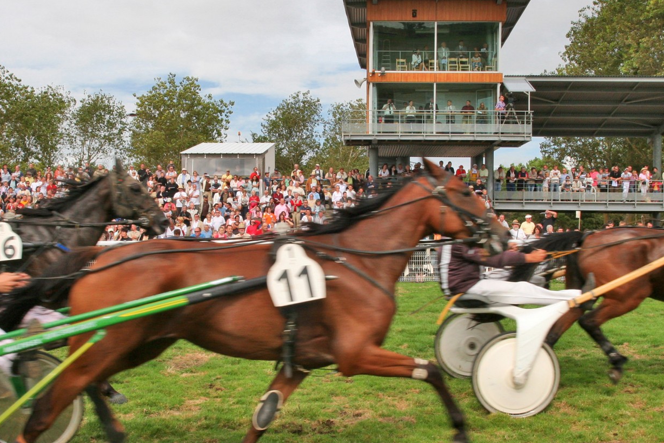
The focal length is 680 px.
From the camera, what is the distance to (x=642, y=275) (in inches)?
267

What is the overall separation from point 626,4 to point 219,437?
38129 millimetres

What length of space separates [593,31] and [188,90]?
23.7 meters

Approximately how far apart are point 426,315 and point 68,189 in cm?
600

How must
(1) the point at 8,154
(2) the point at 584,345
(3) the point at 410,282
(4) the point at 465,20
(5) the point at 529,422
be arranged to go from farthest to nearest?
1. (1) the point at 8,154
2. (4) the point at 465,20
3. (3) the point at 410,282
4. (2) the point at 584,345
5. (5) the point at 529,422

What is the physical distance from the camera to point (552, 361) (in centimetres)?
592

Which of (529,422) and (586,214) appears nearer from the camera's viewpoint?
(529,422)

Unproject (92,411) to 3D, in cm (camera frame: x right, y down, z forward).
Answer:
(-219, 174, 605)

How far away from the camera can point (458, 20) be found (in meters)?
28.5

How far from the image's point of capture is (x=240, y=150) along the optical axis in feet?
94.5

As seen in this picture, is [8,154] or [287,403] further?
[8,154]

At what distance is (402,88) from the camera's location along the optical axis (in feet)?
93.8

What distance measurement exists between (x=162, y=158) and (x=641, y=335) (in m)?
33.3

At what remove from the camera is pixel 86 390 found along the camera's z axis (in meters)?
4.44

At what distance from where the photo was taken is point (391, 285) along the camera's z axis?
4708 mm

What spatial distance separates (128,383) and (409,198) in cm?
402

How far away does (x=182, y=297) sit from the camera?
4.11 meters

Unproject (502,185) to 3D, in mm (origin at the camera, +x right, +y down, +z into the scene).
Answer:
(6796, -1425, 27237)

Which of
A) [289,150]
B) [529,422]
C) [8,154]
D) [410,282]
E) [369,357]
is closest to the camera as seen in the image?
[369,357]

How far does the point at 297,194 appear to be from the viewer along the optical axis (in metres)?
20.0

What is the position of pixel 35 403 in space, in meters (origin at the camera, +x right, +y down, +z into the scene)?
(-1.84, 1.12, 4.09)

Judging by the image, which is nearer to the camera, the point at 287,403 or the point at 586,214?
the point at 287,403

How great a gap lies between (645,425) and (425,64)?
24.3 meters
